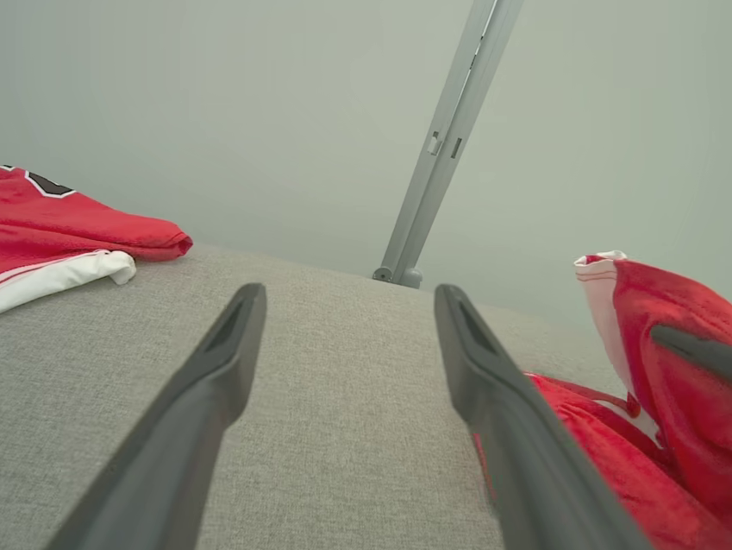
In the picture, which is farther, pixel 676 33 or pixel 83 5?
pixel 676 33

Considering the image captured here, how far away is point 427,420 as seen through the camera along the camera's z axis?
292mm

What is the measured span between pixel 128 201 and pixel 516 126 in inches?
26.42

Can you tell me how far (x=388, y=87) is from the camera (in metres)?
0.668

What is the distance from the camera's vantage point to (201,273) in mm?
370

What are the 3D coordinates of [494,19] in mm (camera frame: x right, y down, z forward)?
(195, -388, 646)

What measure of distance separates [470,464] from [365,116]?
1.850 feet

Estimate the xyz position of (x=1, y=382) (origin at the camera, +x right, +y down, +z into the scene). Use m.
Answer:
(-0.202, 0.060, 0.216)

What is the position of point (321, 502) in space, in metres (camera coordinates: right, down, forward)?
(-0.023, 0.119, 0.218)

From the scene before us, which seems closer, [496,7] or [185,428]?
[185,428]

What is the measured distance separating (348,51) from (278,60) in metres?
0.107

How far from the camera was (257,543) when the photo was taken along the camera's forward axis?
191 mm

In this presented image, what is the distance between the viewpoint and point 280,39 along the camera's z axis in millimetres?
611

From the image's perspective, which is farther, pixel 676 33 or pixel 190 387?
pixel 676 33

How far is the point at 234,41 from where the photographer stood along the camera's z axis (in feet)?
1.983

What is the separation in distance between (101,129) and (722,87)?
103.8cm

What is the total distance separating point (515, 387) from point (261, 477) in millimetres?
184

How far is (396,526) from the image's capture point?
0.721 feet

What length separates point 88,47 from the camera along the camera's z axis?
57.7cm

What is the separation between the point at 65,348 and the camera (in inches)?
9.80

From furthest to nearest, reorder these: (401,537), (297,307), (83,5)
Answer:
(83,5) → (297,307) → (401,537)

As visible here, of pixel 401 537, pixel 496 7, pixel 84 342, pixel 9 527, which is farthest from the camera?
pixel 496 7

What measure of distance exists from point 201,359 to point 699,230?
1.071 m
